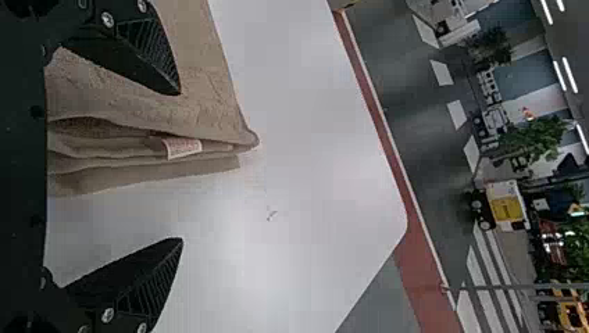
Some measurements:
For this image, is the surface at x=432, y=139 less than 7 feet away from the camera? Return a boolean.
false
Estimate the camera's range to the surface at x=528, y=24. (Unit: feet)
roughly 36.1 feet
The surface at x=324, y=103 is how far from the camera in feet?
roughly 1.4 feet
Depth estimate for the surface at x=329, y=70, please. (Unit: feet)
roughly 1.6 feet
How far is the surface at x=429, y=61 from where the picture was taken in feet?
roughly 19.6 feet
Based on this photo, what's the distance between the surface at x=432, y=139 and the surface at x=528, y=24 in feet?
roughly 34.0 feet
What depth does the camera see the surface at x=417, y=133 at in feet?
roughly 12.9 feet
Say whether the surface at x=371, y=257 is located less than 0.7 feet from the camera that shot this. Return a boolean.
false
